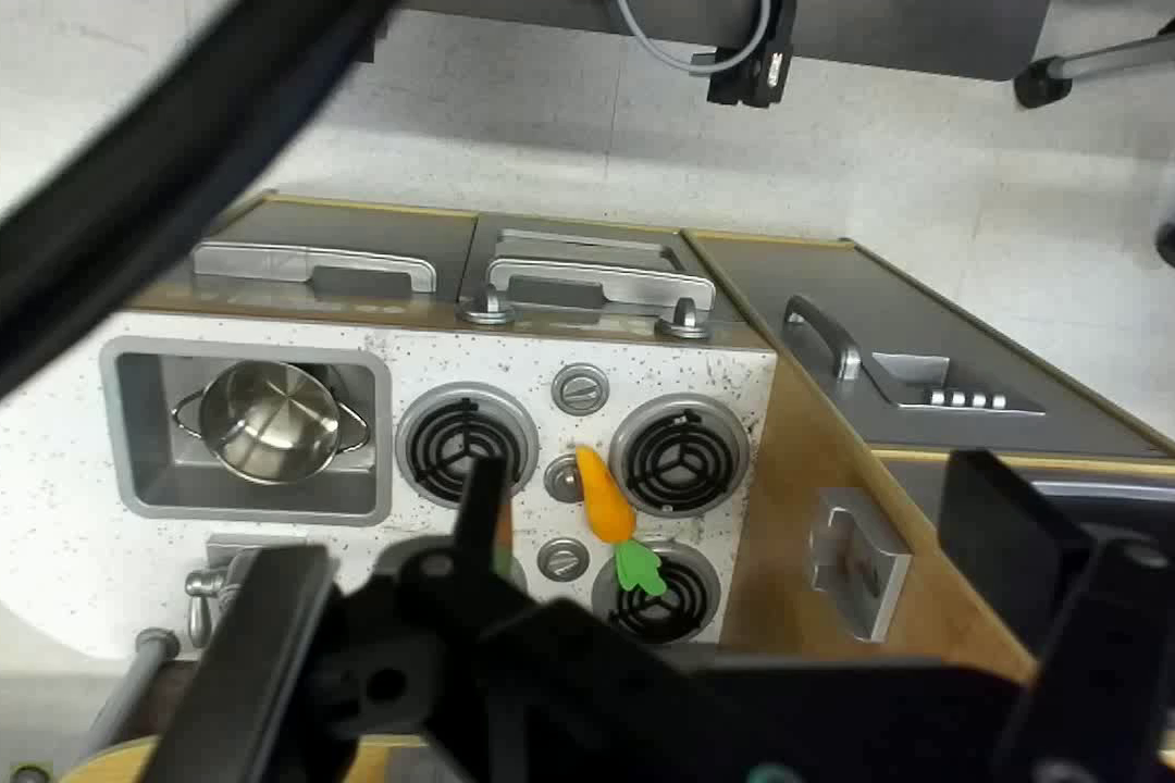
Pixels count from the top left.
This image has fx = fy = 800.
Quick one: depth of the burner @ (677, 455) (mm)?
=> 756 millimetres.
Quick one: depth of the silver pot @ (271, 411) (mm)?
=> 747 millimetres.
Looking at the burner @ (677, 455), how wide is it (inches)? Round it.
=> 5 inches.
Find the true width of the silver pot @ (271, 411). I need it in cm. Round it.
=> 13 centimetres.
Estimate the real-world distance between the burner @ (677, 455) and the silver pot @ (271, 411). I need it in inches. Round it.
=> 15 inches.
